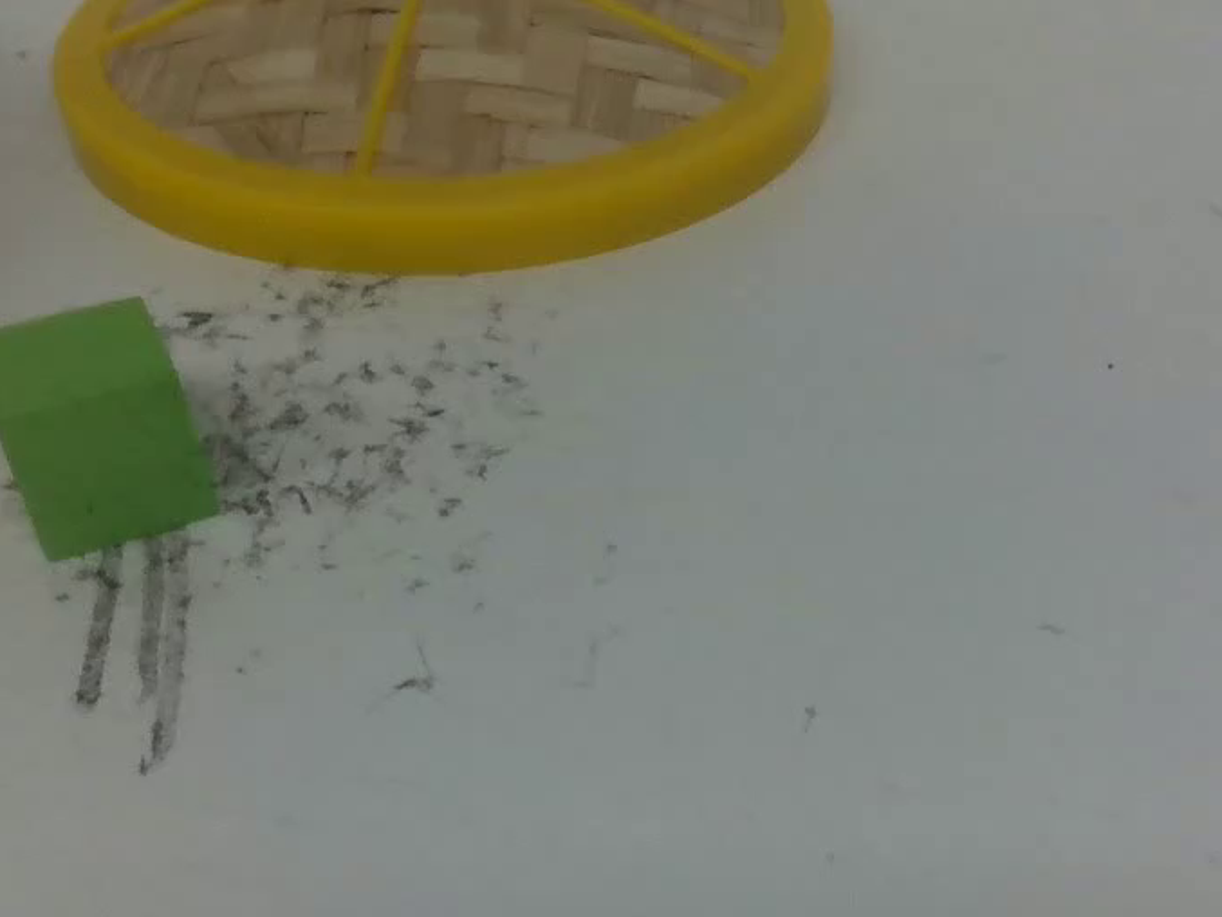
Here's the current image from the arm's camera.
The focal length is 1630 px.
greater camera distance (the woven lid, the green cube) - the woven lid
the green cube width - 3.5 centimetres
